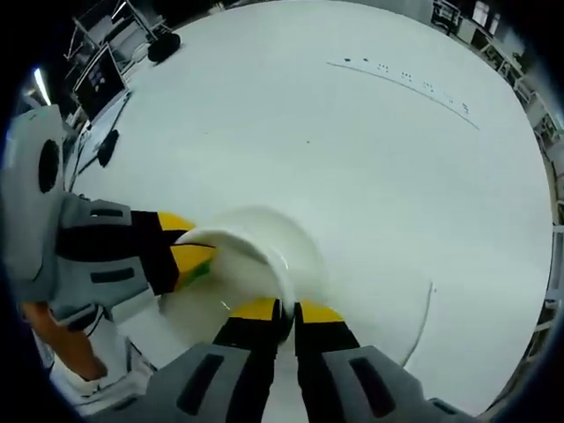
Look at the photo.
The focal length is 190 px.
I'd like to know which is nearer the camera: the white ceramic cup at (x=231, y=284) or the white round table at (x=352, y=159). Answer: the white ceramic cup
Is the worktop at (x=370, y=167) in excess of 3 in from the lens? Answer: yes
What's the camera depth reading for the white saucer at (x=295, y=251) (inches)? Answer: 6.8 in
